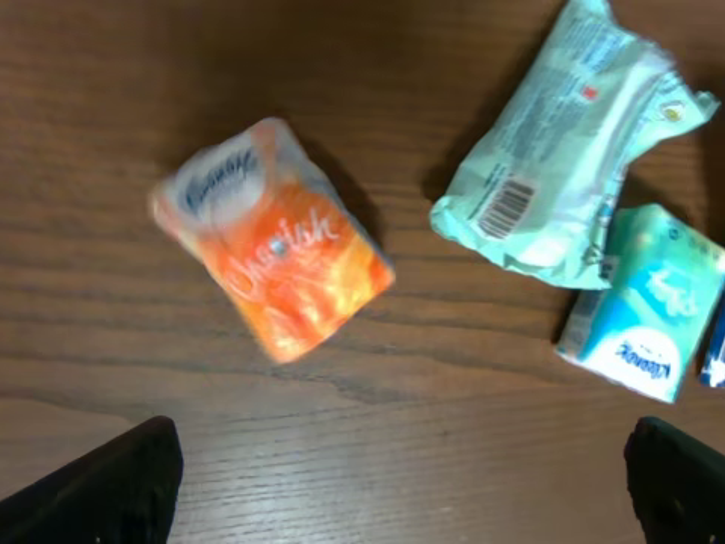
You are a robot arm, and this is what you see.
**I need the orange tissue pack seen at (275, 238) at the teal tissue pack seen at (647, 299). Do I move it left or right in the picture?**
Right

**quick one: does the green packet move right or left to get to the orange tissue pack seen at (275, 238)?**
Left

**Up or down in the image: which way must the orange tissue pack seen at (275, 238) move to reach the green packet?**
Up

**To get the teal tissue pack seen at (647, 299) onto the green packet, is the required image direction down or up?**
Up

